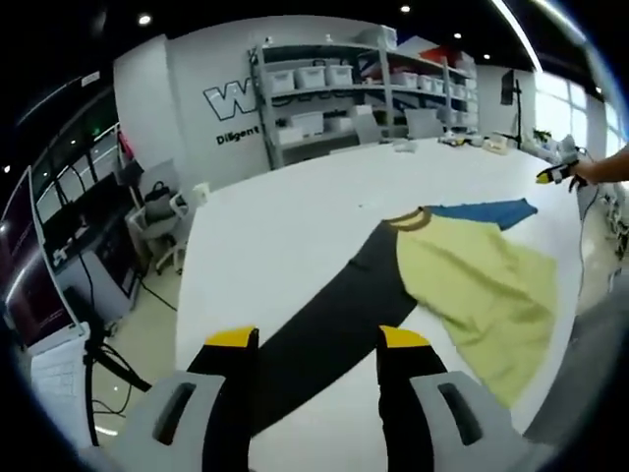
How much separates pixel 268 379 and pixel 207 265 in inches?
11.98

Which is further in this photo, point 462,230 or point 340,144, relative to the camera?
point 340,144

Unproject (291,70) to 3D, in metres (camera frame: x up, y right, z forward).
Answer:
(1.656, -0.273, 1.599)

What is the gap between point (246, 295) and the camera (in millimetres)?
340

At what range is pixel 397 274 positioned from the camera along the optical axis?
32.5 centimetres

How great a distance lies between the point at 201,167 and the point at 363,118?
198.0 centimetres

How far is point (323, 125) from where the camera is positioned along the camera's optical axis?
8.008ft

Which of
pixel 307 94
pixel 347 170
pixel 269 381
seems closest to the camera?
pixel 269 381

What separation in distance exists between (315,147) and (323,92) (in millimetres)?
802

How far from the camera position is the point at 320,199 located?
2.009 feet

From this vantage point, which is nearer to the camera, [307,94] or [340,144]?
[307,94]

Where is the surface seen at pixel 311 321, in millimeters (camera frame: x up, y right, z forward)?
(-123, -11, 283)

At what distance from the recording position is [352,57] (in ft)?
7.167

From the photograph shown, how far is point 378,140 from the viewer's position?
2.102 m

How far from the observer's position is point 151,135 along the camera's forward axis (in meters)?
1.481

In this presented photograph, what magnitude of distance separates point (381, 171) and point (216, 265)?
2.127ft

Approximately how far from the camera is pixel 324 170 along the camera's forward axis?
84.3cm

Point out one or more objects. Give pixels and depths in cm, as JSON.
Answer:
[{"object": "big white table", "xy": [294, 225], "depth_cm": 50.9}, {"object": "black sleeve", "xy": [324, 329], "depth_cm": 26.8}, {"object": "brown collar", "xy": [408, 217], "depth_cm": 45.5}, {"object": "blue sleeve", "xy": [482, 211], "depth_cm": 42.9}]
